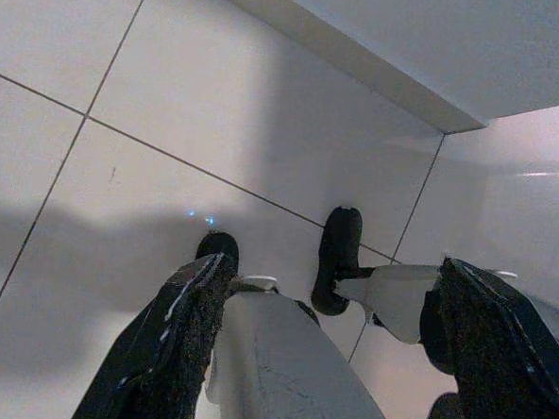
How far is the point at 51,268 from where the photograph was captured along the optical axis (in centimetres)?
56.7

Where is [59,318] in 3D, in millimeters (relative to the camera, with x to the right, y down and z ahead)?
(-332, 164, 575)

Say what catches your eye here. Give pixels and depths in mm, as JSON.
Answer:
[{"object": "tiled floor", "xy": [85, 120], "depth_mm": 572}]

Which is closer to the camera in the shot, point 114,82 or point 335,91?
point 114,82

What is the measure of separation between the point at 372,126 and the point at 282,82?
19.2cm

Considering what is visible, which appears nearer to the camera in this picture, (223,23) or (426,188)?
(223,23)

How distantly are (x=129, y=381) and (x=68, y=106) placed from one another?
60.3 centimetres

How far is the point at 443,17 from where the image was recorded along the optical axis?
49.4cm

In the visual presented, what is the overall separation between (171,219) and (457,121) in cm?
56.3

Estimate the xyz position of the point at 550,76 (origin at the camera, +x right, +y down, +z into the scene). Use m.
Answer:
(0.378, -0.185, 0.533)

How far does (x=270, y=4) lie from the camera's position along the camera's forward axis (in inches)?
23.53

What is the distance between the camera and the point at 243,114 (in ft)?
2.103

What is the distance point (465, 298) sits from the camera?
9.7 centimetres

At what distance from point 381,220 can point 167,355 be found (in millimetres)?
706

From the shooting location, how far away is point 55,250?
567mm

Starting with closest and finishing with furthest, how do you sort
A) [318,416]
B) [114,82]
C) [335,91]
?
[318,416], [114,82], [335,91]

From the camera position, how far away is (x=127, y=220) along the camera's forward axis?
59.6 centimetres

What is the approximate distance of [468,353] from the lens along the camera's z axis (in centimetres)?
9.3
